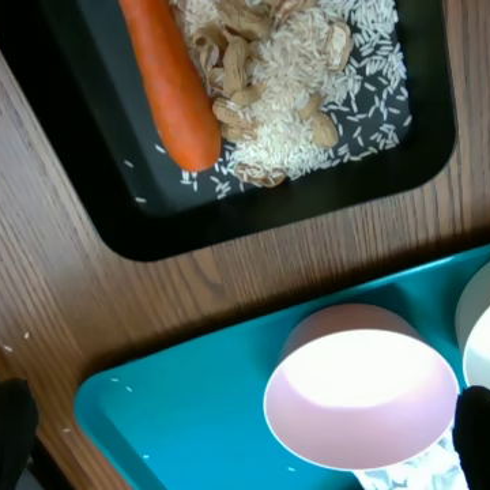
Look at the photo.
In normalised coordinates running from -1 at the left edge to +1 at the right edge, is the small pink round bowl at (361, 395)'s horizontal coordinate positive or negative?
positive
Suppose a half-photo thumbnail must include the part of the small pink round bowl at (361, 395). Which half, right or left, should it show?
right
